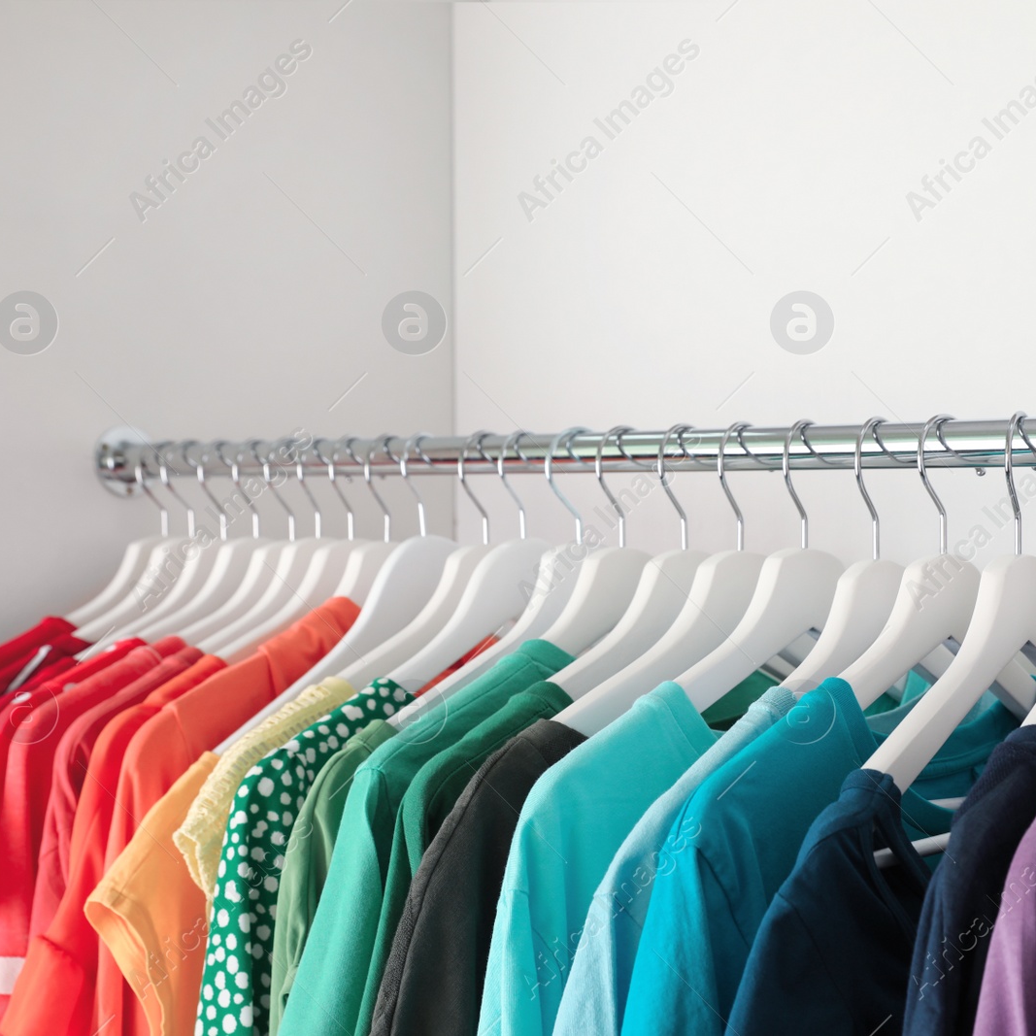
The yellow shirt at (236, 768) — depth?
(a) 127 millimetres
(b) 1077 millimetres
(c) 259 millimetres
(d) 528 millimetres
b
